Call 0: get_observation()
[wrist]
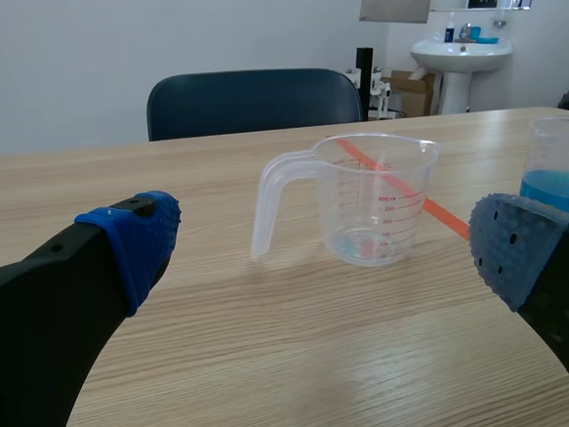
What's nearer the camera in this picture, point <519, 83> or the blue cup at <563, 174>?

blue cup at <563, 174>

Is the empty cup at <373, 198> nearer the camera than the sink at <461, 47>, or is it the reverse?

empty cup

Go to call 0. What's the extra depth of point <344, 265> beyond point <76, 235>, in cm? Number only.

22.3

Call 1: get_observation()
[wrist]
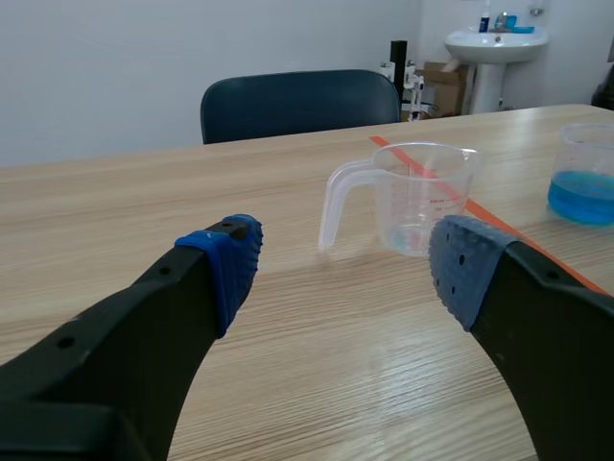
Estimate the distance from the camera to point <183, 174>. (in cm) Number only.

54.1

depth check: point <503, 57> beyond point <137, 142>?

yes

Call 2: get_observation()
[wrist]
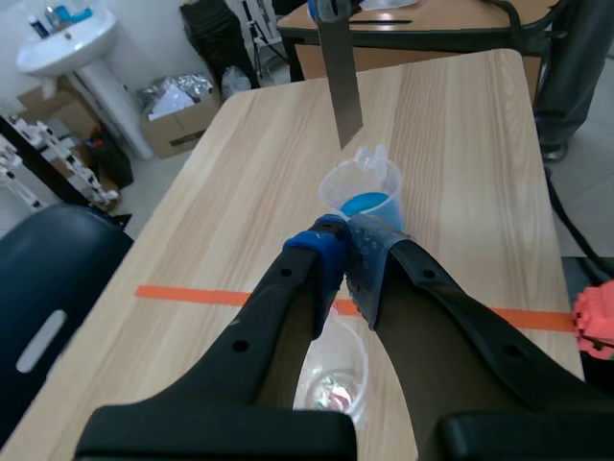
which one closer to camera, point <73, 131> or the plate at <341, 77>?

plate at <341, 77>

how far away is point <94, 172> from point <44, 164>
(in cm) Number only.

44.0

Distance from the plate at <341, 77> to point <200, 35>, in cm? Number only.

217.9

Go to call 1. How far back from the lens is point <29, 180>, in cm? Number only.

53.7

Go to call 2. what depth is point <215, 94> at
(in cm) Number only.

221.2

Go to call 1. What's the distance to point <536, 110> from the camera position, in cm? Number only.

79.3

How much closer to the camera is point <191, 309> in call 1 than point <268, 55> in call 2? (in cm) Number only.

245.6

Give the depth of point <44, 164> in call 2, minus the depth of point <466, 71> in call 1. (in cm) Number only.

-75.0

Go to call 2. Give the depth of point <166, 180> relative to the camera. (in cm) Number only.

217.4

